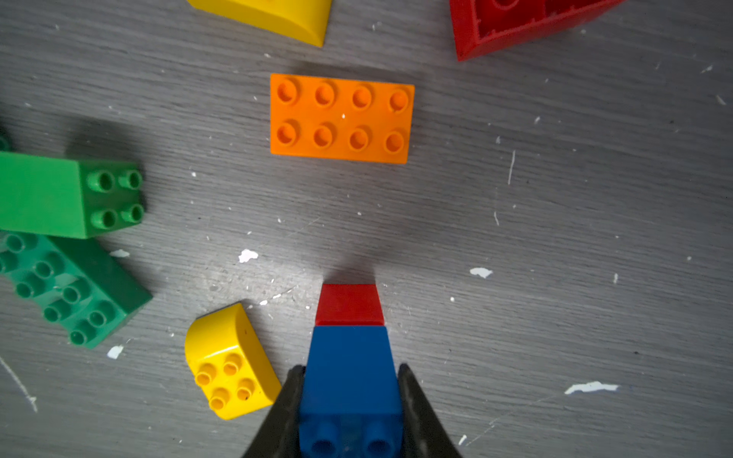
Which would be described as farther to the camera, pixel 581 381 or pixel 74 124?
pixel 581 381

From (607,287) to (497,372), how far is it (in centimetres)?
7.7

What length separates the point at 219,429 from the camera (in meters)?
0.17

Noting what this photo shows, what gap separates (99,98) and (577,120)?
0.780ft

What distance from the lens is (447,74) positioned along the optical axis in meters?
0.12

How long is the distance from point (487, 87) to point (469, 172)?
3.8cm

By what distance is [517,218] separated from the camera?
138 millimetres

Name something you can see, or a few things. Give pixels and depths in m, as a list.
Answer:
- blue brick (351, 392): 0.081 m
- orange brick (341, 117): 0.109 m

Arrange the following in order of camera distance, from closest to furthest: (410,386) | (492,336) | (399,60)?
1. (410,386)
2. (399,60)
3. (492,336)

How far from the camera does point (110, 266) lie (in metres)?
0.14

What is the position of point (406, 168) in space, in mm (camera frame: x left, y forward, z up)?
(-28, 133, 30)

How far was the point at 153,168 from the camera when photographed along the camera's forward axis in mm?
134

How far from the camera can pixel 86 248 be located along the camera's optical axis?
13.5cm

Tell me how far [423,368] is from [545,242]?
0.10 metres

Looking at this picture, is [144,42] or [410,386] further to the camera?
[144,42]

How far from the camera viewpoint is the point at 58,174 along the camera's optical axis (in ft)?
0.34

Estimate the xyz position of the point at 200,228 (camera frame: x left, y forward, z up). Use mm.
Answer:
(83, 141, 1)

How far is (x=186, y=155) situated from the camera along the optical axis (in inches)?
5.22
